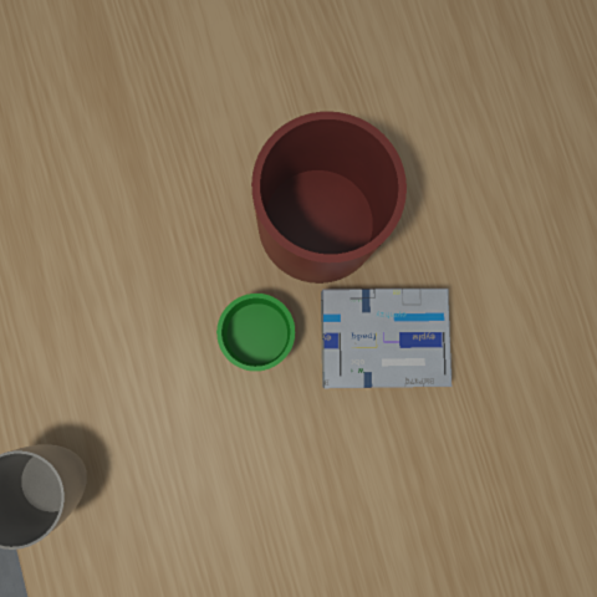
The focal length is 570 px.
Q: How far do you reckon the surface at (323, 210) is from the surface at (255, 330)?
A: 93 mm
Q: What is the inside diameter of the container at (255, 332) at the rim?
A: 42 mm
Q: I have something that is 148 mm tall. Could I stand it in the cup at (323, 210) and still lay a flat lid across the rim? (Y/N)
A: N
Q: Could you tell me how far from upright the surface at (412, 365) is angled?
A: 90°
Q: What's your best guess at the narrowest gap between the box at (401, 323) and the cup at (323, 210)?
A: 6 mm
